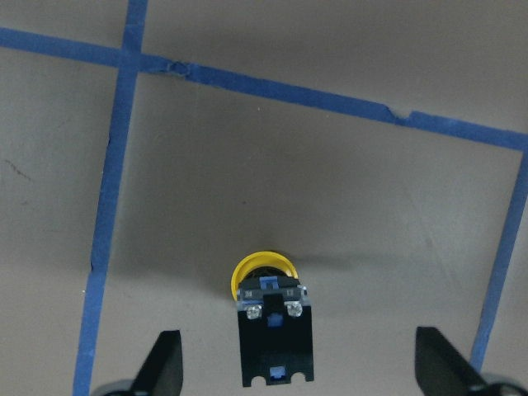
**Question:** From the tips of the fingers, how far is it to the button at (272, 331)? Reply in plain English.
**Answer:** Straight-line range from the fingertips to the button at (272, 331): 1.3 centimeters.

